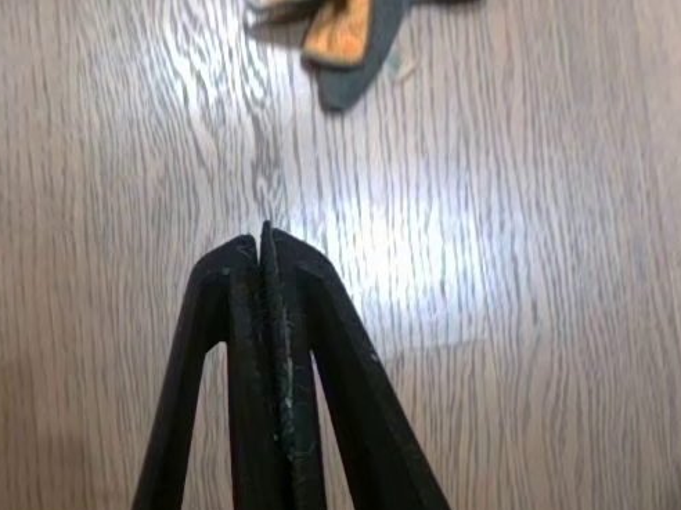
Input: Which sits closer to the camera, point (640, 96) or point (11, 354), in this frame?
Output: Point (11, 354).
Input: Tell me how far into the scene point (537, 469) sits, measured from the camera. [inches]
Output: 24.0 inches.
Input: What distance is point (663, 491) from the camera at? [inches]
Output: 24.3 inches.
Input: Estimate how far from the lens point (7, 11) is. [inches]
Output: 22.6 inches.
